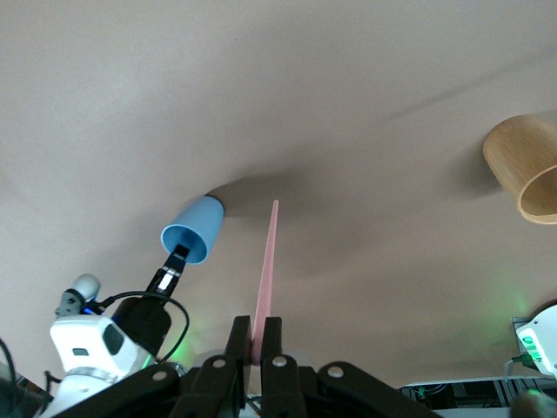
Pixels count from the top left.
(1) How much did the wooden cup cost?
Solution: The photo doesn't show what the wooden cup cost, so I can't tell.
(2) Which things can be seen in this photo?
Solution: A blue cup, a wooden cup, a pink stick, a white and black robotic arm, dark gripper parts, black cables and part of another white device are in view.
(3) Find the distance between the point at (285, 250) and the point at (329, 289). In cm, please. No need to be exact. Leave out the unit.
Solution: 13
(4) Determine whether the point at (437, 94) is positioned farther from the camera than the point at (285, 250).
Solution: No.
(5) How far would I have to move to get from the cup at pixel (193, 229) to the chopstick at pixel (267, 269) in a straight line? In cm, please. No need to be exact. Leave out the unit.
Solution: 28
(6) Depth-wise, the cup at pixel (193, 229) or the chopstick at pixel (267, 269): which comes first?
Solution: chopstick
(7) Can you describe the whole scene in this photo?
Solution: A plain, pale surface fills most of the view, with cups resting on it and shadows falling across it. A white and black robotic arm reaches in from the left, and dark gripper parts at the bottom hold a slim pink stick. Part of another white device with a green glow shows at the right edge.
